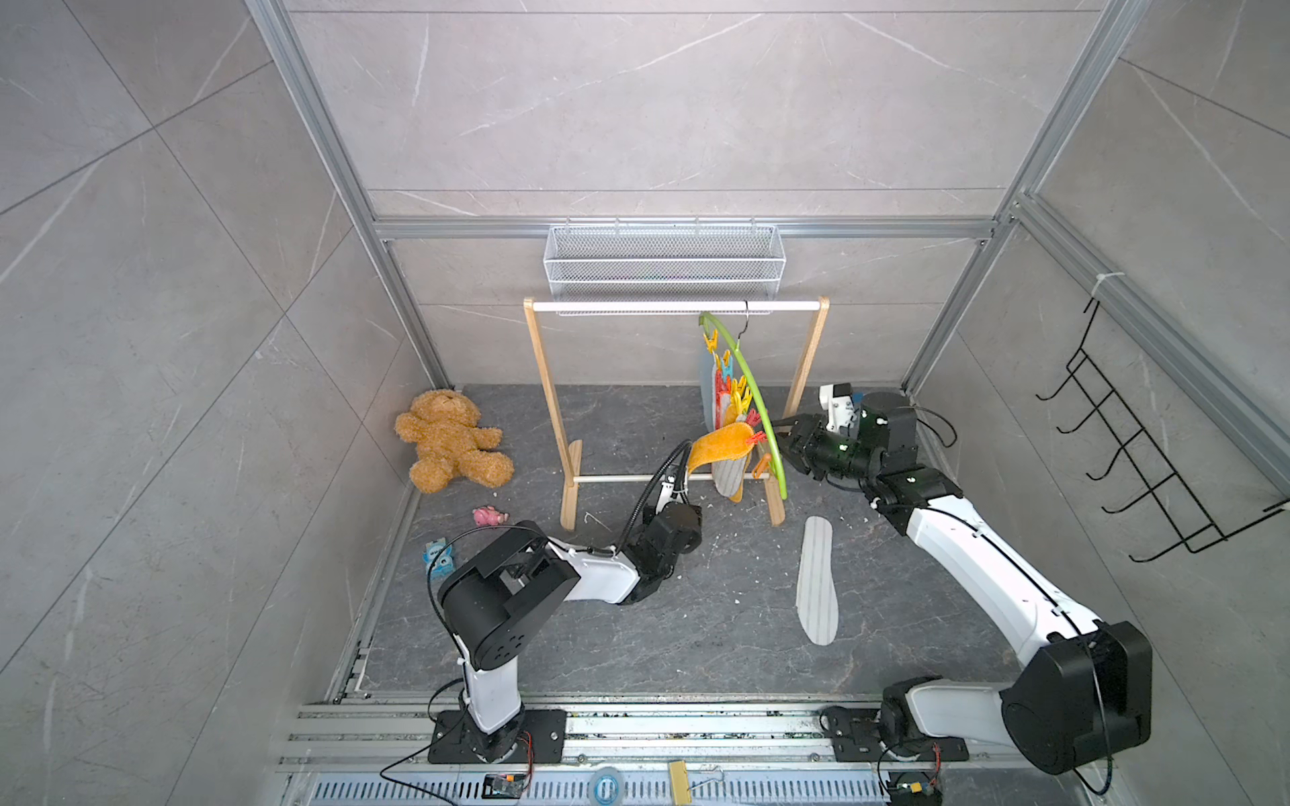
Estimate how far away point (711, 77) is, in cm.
75.3
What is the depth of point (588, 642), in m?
0.844
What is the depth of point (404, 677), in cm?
81.2
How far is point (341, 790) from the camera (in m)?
0.712
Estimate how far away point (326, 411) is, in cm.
84.9
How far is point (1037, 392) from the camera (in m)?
0.855
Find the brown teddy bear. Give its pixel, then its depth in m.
(445, 430), 1.035 m
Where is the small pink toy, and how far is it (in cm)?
(487, 516), 96.5 cm
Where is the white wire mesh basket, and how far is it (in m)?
(586, 258), 0.938 m
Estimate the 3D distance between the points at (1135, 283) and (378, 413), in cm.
128.9
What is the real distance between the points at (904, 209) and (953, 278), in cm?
22.2
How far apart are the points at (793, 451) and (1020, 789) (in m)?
0.593
